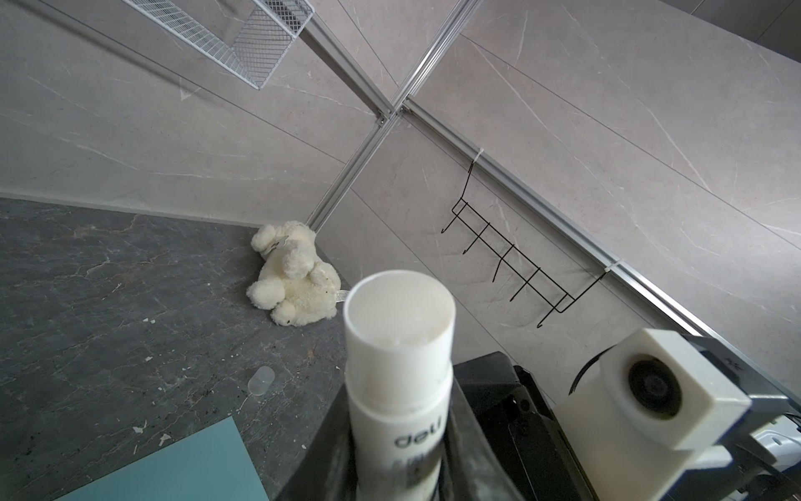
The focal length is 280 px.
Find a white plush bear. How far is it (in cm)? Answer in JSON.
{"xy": [296, 287], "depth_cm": 50.5}
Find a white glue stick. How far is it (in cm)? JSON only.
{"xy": [393, 383], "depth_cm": 5.3}
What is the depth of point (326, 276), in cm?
51.0
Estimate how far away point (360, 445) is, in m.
0.065
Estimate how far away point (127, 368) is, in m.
0.303
